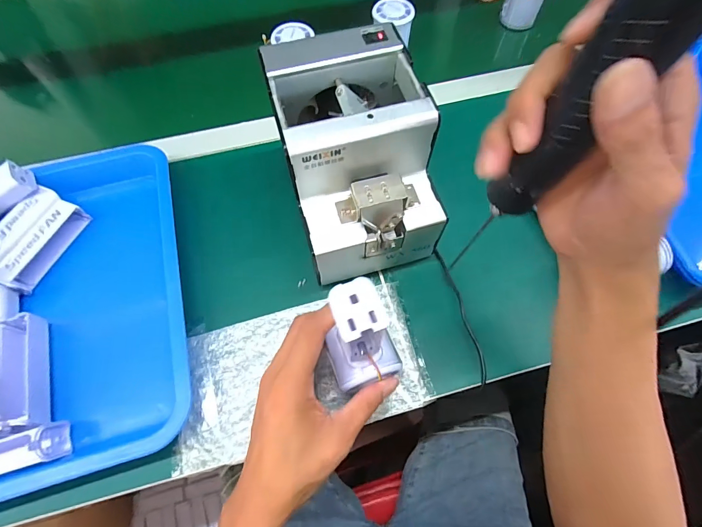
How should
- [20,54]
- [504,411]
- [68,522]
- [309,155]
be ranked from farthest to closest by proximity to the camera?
[20,54], [68,522], [504,411], [309,155]

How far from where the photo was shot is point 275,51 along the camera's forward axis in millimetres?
315

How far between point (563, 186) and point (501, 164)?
0.061 m

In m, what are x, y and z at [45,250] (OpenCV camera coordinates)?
(-0.320, -0.014, 0.376)

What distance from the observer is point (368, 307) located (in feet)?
0.664

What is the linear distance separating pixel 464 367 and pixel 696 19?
27.9 centimetres

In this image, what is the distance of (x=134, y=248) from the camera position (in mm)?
411

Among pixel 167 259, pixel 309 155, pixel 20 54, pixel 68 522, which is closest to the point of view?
pixel 309 155

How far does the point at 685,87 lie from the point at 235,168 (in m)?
0.407

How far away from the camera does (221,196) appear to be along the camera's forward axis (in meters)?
0.436

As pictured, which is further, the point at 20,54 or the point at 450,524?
the point at 20,54

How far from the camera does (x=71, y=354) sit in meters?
0.352

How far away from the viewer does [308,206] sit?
0.322 meters

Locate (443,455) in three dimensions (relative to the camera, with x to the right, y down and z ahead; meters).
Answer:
(0.132, 0.276, 0.516)

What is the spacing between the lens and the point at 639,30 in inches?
5.57

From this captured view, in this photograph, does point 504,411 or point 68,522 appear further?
point 68,522

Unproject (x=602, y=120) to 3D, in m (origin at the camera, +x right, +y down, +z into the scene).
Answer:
(0.108, -0.062, 0.155)

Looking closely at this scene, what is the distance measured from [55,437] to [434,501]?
1.424ft

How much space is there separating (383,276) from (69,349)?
0.321m

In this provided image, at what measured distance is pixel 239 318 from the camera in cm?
37.1

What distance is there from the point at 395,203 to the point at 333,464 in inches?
8.08

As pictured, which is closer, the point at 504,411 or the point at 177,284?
the point at 177,284

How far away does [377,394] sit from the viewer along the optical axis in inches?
11.19
